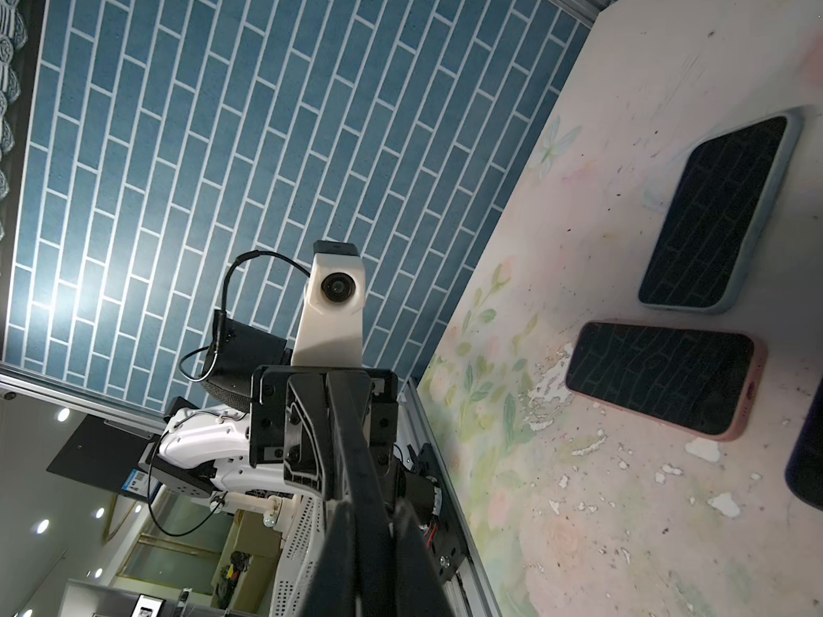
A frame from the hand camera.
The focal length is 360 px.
(1) How should the jaws travel relative to themselves to get to the grey phone at pixel (714,215)?
Solution: Right by 0.286m, then up by 0.026m, then forward by 0.231m
(2) How far forward along the gripper's pointing direction does the pink phone at pixel (660,379) sit relative to the gripper's fingertips?
Solution: 0.171m
(3) Camera view: the pink phone at pixel (660,379) left or right of the gripper?
Solution: Right
